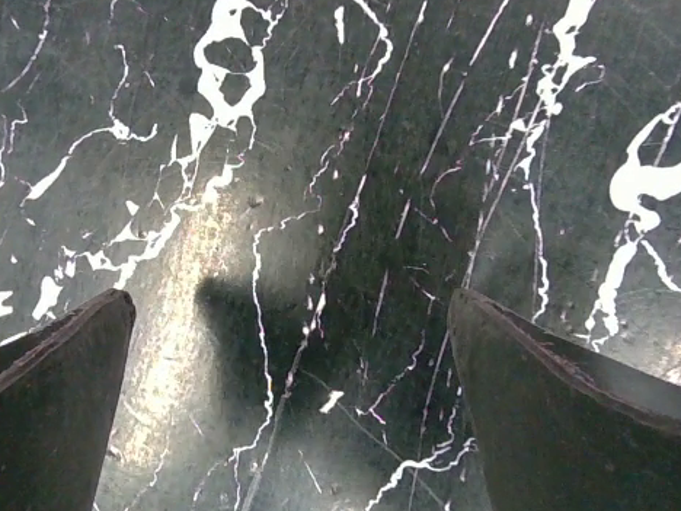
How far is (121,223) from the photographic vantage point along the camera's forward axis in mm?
180

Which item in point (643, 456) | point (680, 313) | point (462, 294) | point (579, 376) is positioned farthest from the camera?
point (680, 313)

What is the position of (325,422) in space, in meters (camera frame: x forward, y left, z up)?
(0.175, 0.005, -0.051)

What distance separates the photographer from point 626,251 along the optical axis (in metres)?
0.165

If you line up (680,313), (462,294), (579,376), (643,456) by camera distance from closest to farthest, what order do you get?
(643,456), (579,376), (462,294), (680,313)

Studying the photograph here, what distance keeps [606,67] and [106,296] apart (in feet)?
0.491

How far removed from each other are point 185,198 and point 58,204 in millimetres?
44

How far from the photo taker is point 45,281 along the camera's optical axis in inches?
7.20

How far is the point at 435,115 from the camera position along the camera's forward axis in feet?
0.557

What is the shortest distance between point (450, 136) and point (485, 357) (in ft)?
0.240

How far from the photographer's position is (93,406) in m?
0.118

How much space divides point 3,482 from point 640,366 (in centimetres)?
15.8

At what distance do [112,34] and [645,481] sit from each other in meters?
0.184

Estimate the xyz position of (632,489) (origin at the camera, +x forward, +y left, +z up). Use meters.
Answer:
(0.073, -0.035, -0.028)

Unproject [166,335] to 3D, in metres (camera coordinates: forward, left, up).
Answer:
(0.179, 0.055, -0.025)

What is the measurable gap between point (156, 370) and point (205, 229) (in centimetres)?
4.8

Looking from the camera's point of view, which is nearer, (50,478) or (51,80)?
(50,478)

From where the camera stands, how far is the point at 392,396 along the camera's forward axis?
0.172 m

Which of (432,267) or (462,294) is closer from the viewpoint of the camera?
(462,294)

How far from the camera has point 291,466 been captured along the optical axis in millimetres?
176

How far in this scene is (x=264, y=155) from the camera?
0.175 meters

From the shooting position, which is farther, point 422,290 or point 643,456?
point 422,290

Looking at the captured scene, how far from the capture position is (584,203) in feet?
0.545
